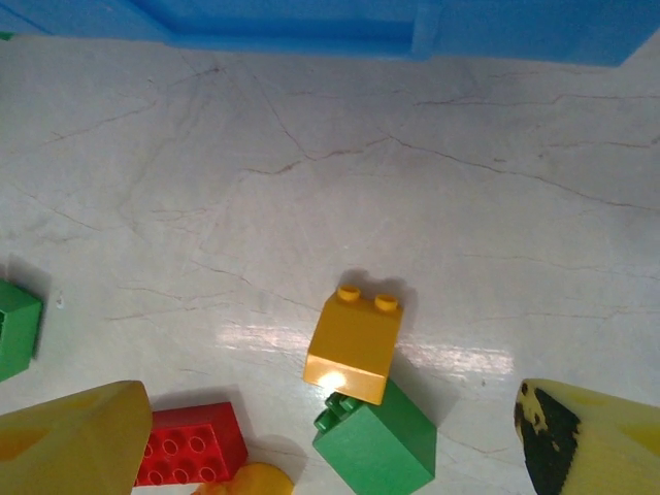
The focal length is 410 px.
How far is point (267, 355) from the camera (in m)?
0.198
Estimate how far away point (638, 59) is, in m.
0.135
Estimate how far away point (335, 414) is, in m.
0.168
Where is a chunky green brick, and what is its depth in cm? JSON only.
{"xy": [376, 438], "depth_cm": 15.5}
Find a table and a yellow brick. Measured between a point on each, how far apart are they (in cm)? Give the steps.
Table: at (464, 186), depth ≈ 15.8 cm
Yellow brick: at (353, 334), depth ≈ 16.0 cm
Gap across the image ≈ 7.3 cm
Depth gap = 16.0 - 15.8 = 0.2 cm
Straight-line distance = √(gap across the image² + depth gap²) = √(7.3² + 0.2²) = 7.3 cm
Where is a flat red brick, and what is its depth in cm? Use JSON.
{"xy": [197, 444], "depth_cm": 19.5}
